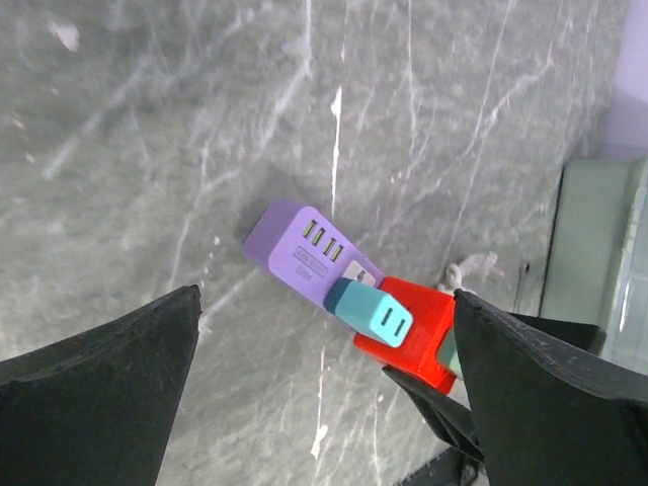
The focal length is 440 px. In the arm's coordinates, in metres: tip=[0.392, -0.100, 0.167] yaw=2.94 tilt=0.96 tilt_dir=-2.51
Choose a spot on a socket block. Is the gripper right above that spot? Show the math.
Socket block: pixel (415, 335)
Going straight down, the gripper lands at: (152, 229)
Error right in the picture: about 0.135 m
Error up in the picture: about -0.077 m
Picture right, in the arm's axes = (cos(yaw), sin(yaw)) = (cos(2.94), sin(2.94)) = (-0.980, 0.200)
Picture up, in the arm's axes = (-sin(yaw), cos(yaw)) = (-0.200, -0.980)
Move = error right * picture right + error up * picture up = 0.135 * (-0.980, 0.200) + (-0.077) * (-0.200, -0.980) = (-0.117, 0.102) m
Goal = tip + move = (0.392, -0.100) + (-0.117, 0.102) = (0.275, 0.002) m
Length of the move = sqrt((-0.117)^2 + 0.102^2) = 0.155 m
Lined up (within 0.02 m)? 0.155 >= 0.02, so no
